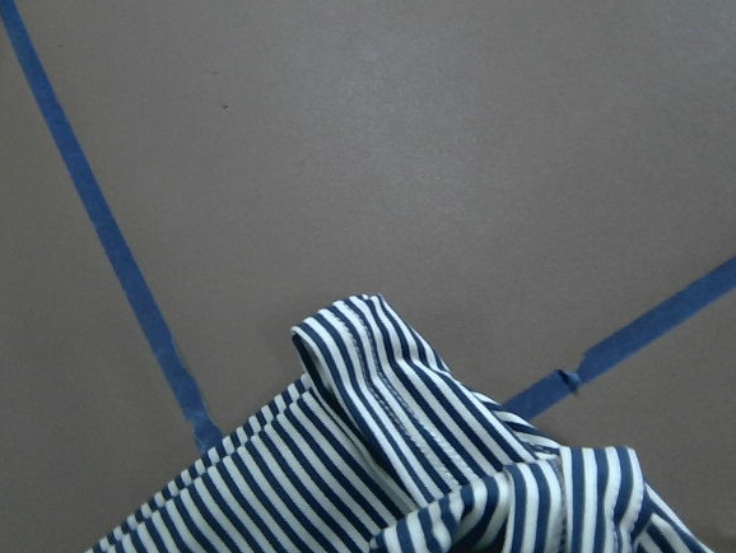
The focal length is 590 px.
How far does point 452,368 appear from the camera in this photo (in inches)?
8.95

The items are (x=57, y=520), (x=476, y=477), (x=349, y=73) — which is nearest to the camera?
(x=476, y=477)

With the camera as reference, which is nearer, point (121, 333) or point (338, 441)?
point (338, 441)

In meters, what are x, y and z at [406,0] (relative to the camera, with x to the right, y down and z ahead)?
(0.019, -0.137, 0.291)

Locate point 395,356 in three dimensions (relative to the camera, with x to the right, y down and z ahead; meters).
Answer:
(0.010, 0.028, 0.209)

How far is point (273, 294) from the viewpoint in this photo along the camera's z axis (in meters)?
0.246

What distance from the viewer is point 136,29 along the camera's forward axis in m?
0.303

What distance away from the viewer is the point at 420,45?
281mm

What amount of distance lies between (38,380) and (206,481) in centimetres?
9.1

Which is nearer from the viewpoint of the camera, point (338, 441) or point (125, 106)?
point (338, 441)

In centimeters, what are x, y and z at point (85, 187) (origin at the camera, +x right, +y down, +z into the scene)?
(-13.2, -4.1, 27.3)

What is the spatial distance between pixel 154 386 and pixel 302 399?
6.7 centimetres

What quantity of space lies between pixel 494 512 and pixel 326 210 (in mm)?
145

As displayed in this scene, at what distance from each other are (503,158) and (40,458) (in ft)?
0.744

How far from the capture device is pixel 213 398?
9.23 inches

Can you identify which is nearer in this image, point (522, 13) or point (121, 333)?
point (121, 333)

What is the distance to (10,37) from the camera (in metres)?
0.310

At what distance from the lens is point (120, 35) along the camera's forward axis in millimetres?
302

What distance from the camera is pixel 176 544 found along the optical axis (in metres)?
0.204

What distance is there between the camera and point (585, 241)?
23.9 cm

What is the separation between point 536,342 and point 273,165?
0.453 ft

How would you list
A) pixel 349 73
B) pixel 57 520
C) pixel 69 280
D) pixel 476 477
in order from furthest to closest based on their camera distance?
1. pixel 349 73
2. pixel 69 280
3. pixel 57 520
4. pixel 476 477

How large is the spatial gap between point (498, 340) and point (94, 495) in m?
0.166
